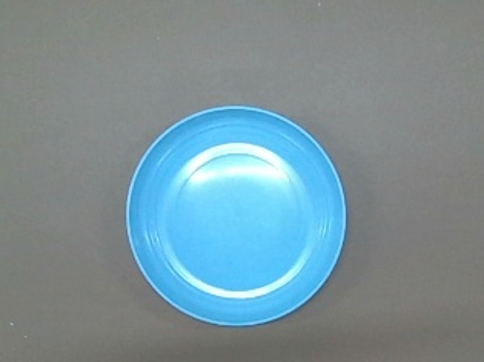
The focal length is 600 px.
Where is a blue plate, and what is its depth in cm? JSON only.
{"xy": [235, 217], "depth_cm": 55.5}
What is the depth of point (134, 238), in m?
0.541
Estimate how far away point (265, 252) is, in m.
0.558
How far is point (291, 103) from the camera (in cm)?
55.2
